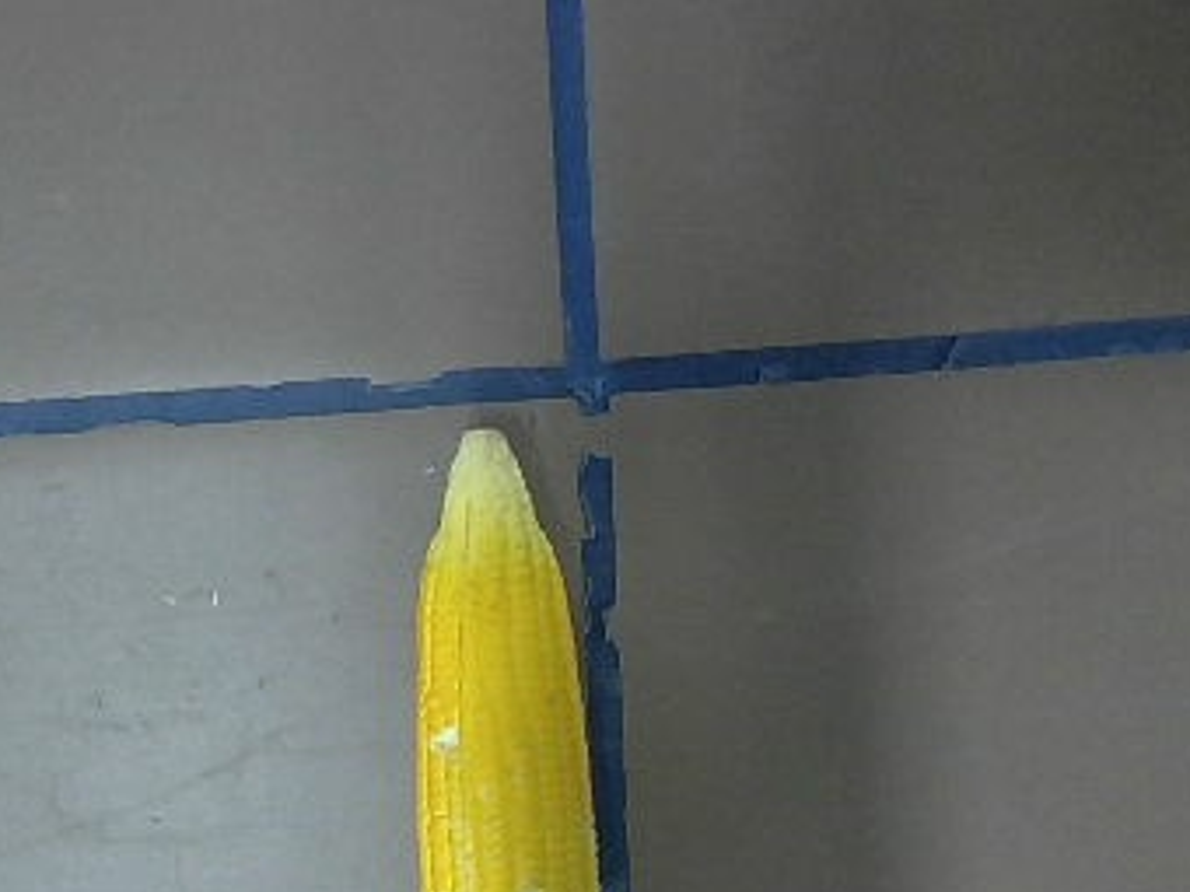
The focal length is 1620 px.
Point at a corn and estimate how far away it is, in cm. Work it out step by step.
Location: (505, 834)
Edge pixels: (421, 759), (585, 750)
Span in pixels = √((585 - 421)² + (759 - 750)²) = 164 px
True span ≈ 4.5 cm
Depth = focal length · true span / span in pixels = 1620 · 4.5 / 164 = 44.5 cm
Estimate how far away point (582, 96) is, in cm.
44.9
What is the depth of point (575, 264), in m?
0.458
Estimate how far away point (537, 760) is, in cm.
43.9
